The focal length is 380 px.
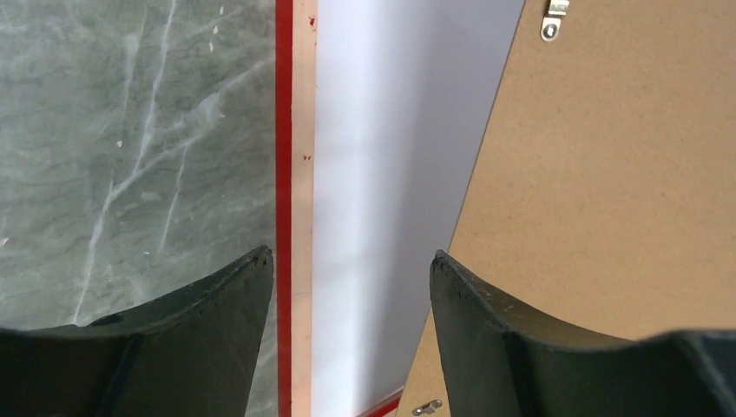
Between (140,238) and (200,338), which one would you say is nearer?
(200,338)

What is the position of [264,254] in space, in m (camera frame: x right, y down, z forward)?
(-0.037, 0.015, 0.134)

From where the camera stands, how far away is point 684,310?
200 millimetres

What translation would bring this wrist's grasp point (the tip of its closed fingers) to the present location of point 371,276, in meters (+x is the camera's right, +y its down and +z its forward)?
(0.009, 0.037, 0.162)

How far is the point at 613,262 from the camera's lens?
0.642 ft

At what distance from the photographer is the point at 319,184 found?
10.16 inches

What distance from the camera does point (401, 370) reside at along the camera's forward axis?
0.367 metres

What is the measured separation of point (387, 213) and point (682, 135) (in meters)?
0.190

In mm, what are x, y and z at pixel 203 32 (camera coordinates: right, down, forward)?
(-84, -92, 192)

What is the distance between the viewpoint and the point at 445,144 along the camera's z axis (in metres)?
0.334

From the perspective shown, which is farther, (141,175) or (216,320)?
(141,175)

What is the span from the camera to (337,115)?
0.254 meters

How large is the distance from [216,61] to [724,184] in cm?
26.3

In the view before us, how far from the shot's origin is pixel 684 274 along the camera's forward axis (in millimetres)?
194

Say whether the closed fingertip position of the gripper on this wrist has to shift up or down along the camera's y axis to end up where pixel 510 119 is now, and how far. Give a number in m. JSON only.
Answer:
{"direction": "up", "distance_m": 0.059}

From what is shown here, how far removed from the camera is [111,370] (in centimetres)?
5.4

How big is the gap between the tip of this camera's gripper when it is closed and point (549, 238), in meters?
0.108

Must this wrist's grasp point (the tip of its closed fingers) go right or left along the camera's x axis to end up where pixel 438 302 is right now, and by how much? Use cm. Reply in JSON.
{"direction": "right", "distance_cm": 3.1}

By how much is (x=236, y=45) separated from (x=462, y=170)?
0.229 meters

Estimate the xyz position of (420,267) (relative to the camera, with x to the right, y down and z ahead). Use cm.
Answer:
(5.0, 5.2, 35.0)

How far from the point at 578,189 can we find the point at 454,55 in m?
0.182

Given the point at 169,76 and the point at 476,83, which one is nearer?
the point at 169,76

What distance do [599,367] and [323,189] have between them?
0.743ft

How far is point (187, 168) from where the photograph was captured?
202 mm

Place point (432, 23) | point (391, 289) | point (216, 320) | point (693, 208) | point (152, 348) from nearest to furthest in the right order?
1. point (152, 348)
2. point (216, 320)
3. point (693, 208)
4. point (432, 23)
5. point (391, 289)

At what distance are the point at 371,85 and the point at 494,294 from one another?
0.675ft

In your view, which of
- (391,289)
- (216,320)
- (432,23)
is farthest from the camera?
(391,289)
